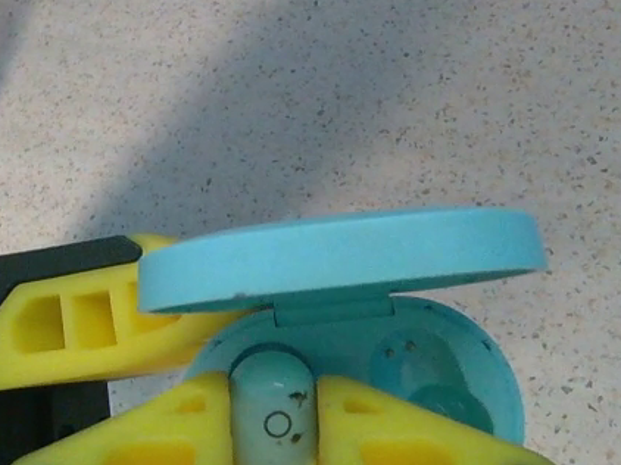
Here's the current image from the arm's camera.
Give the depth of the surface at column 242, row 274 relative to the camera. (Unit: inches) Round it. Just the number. 3
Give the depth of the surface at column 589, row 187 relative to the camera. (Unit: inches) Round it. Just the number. 12
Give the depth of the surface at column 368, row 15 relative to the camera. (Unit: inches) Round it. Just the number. 15
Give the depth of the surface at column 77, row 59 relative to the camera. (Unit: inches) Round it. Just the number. 18
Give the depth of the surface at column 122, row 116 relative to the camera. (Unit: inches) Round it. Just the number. 16
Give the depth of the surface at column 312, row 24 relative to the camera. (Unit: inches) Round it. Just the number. 15
